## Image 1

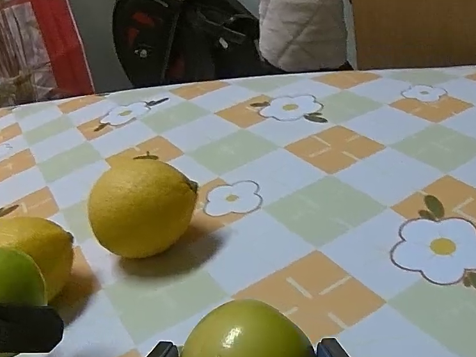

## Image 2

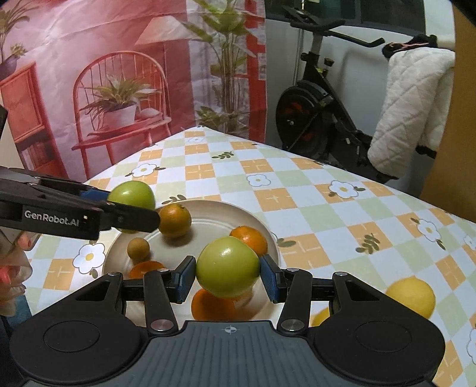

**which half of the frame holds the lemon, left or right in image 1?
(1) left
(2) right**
1

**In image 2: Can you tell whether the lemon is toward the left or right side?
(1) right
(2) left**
1

